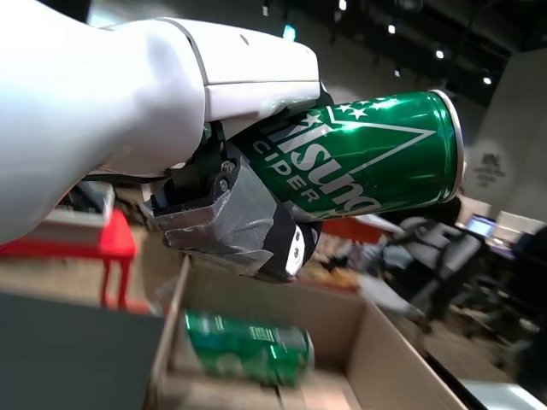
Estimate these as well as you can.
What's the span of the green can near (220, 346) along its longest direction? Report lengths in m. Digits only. 0.13
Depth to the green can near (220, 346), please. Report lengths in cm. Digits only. 32
